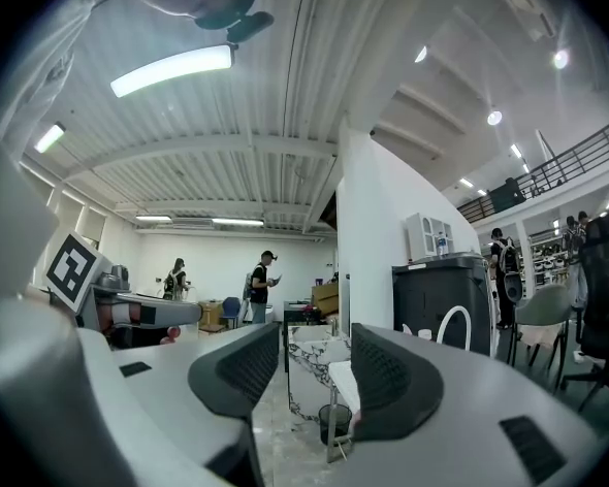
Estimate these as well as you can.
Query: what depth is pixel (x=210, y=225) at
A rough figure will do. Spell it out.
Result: Three hundred eighty-six centimetres.
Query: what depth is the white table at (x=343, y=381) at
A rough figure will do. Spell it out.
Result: Fifty-three centimetres.
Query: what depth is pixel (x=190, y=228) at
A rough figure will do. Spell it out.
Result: Four hundred four centimetres.
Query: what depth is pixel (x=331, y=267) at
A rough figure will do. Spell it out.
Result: Four hundred sixty-five centimetres.
